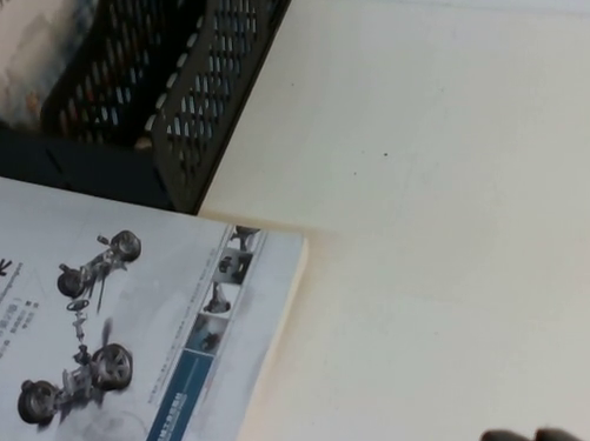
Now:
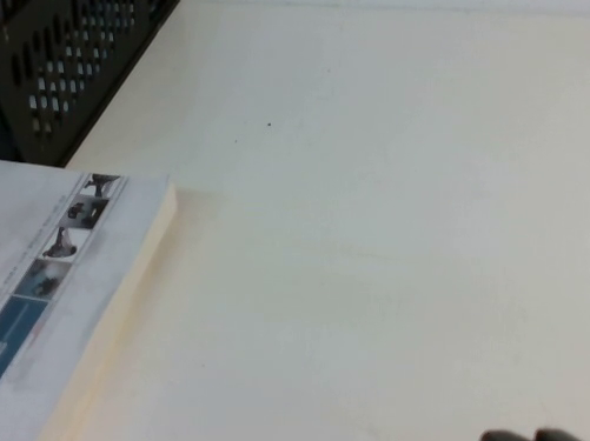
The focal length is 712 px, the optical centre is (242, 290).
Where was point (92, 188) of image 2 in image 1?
[237, 241]
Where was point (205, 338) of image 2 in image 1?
[337, 380]
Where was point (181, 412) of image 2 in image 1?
out of view
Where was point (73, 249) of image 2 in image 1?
[228, 305]
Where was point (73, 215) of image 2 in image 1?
[224, 269]
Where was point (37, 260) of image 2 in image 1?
[199, 315]
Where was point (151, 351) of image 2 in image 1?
[293, 390]
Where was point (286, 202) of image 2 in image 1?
[402, 244]
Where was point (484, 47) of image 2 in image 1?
out of view
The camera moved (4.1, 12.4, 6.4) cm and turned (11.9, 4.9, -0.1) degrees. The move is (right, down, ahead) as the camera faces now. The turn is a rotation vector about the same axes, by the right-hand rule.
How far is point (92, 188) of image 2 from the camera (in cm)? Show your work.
Same point in image 1: (237, 241)
Lens distortion: small
Without the rotation = (237, 241) rotated by (-11.9, -4.9, 0.1) degrees = (175, 390)
Parallax in y = 390 - 188 = 202 px
Pixels from centre = 390 - 290 = 100 px
Depth = (focal length · move down - pixels from centre · move ahead) / parallax = (712 · 12.4 - 100 · 6.4) / 202 = (8828.8 - 640) / 202 = 8188.8 / 202 = 40.5 cm
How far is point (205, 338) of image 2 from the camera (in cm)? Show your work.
Same point in image 1: (337, 380)
Lens distortion: small
Without the rotation = (337, 380) rotated by (-11.9, -4.9, 0.1) degrees = (278, 535)
Parallax in y = 535 - 338 = 197 px
Pixels from centre = 535 - 290 = 245 px
Depth = (focal length · move down - pixels from centre · move ahead) / parallax = (712 · 12.4 - 245 · 6.4) / 197 = (8828.8 - 1568) / 197 = 7260.8 / 197 = 36.9 cm
